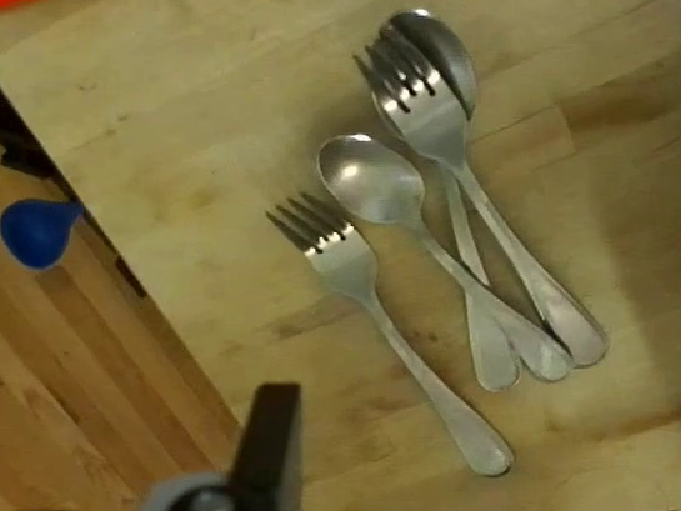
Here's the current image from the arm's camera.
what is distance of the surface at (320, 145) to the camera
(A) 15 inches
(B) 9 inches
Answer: A
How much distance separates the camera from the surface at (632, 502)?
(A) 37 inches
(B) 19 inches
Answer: B
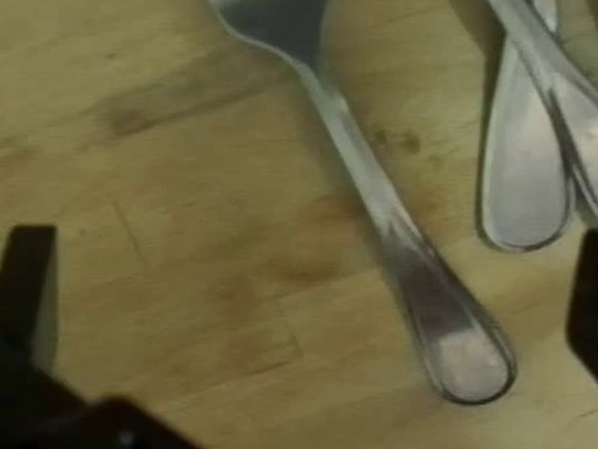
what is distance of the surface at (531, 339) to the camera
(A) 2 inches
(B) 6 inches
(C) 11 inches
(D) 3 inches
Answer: C
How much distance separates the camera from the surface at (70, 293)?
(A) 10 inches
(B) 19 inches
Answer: A
